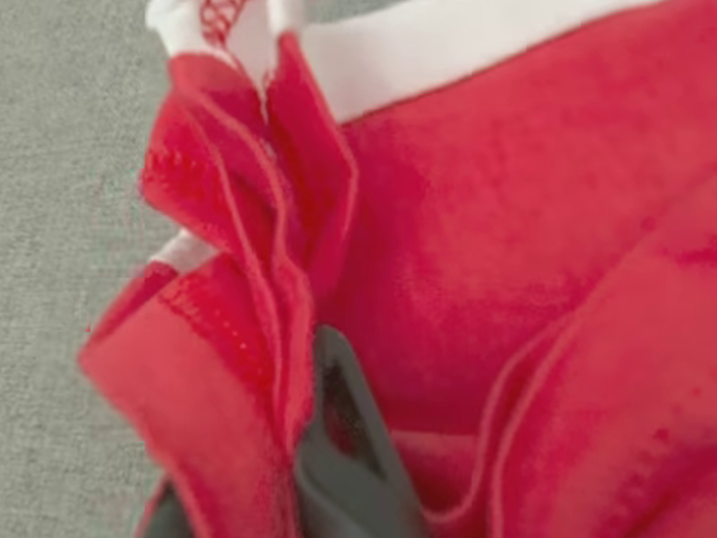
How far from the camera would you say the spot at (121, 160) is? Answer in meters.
0.212m
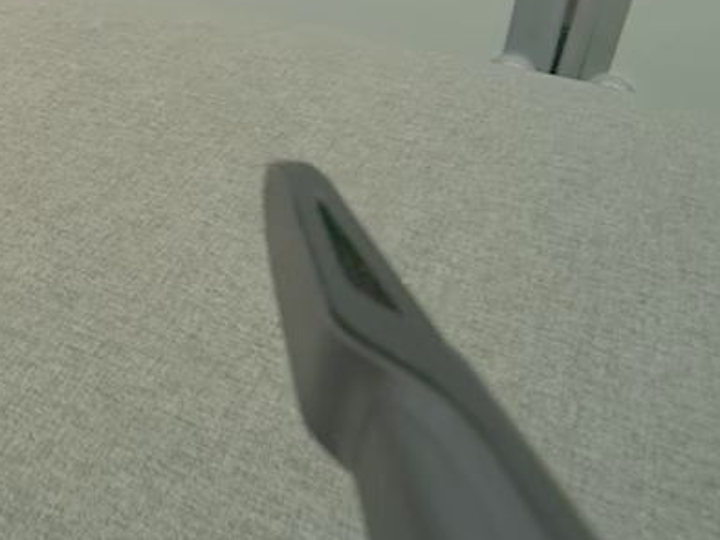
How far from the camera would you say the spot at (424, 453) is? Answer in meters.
0.080m
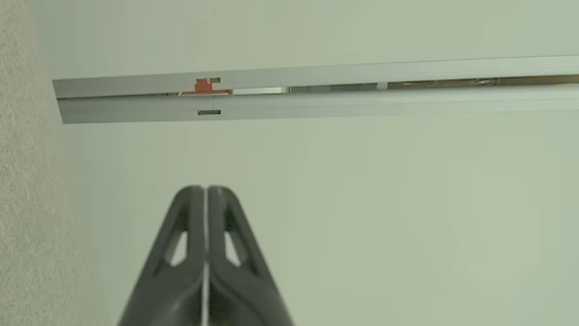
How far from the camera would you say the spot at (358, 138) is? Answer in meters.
0.774m
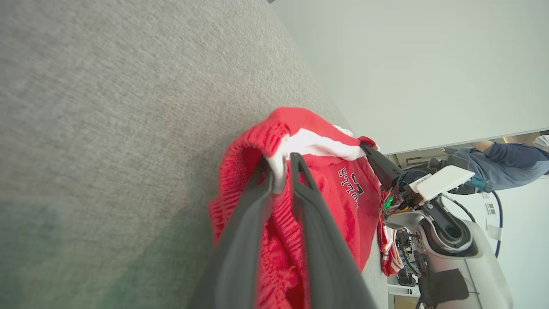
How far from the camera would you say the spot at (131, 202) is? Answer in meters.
0.085m
